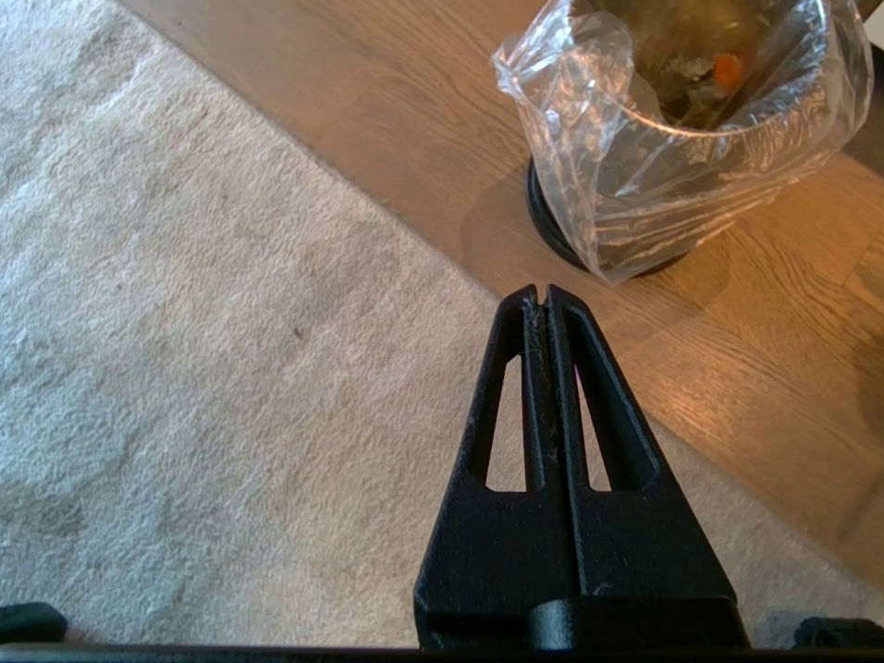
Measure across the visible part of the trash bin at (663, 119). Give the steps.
Physical span ≈ 27.0 cm
Edge pixels: (532, 153), (871, 67)
Span in the image = √((871 - 532)² + (153 - 67)²) = 350 px
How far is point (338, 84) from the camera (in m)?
0.805
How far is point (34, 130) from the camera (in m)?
0.790
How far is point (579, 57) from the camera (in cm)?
44.0
